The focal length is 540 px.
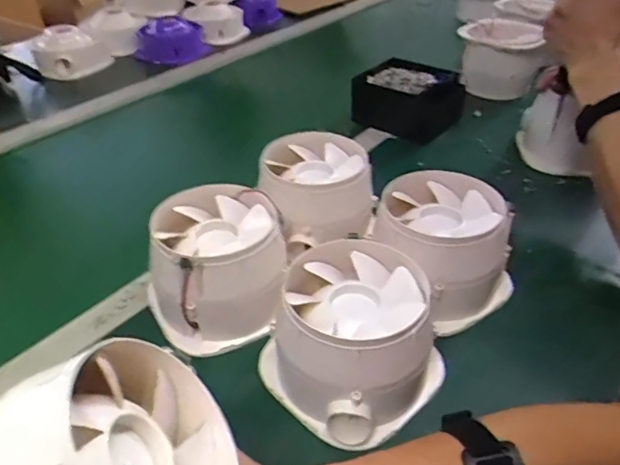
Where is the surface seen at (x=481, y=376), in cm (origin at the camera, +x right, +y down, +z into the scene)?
(20.1, 16.8, 63.2)

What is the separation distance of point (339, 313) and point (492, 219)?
0.621 feet

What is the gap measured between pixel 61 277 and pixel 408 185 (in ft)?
2.749

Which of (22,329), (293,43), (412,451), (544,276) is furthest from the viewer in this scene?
(293,43)

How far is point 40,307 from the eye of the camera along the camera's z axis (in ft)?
3.636

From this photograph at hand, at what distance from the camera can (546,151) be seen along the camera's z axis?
2.350ft

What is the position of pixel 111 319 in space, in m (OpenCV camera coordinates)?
(-0.192, 0.084, 0.523)

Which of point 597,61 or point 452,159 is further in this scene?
point 452,159

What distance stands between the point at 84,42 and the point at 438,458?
0.975m

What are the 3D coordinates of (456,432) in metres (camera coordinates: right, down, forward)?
(0.099, 0.135, 0.365)

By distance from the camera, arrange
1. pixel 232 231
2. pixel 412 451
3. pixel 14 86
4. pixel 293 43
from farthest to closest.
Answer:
pixel 293 43
pixel 14 86
pixel 232 231
pixel 412 451

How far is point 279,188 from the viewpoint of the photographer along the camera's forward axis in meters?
0.541

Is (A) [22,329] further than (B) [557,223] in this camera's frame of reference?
Yes

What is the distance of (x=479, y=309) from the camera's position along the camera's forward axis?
0.524 m

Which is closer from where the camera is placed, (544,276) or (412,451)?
(412,451)

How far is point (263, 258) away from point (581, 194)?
1.458ft

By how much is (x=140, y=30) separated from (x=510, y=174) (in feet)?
2.474

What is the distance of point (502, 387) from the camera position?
63.4cm

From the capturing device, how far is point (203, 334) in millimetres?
492

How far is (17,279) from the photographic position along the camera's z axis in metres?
1.065

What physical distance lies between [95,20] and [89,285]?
1.809 feet

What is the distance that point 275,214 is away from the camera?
1.743 feet

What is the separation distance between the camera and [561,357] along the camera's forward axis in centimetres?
60.1
